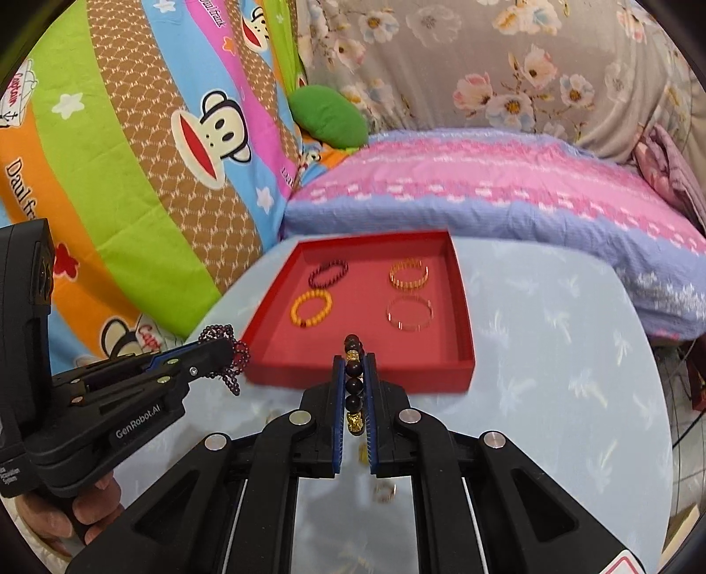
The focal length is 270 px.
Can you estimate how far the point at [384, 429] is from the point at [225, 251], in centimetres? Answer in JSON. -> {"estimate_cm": 46.4}
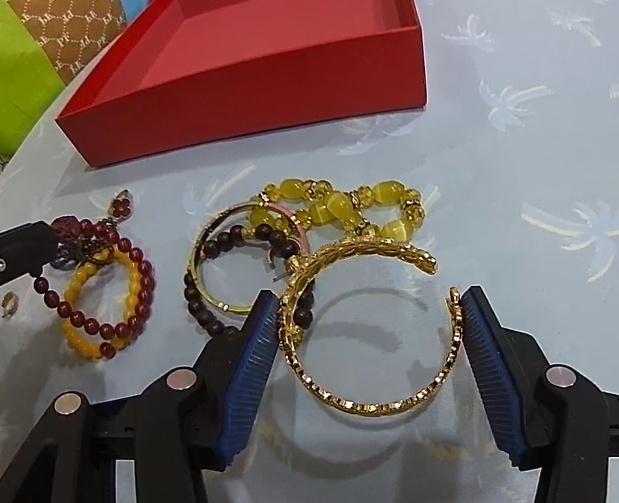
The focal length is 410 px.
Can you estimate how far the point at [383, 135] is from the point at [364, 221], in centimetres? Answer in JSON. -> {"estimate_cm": 6.1}
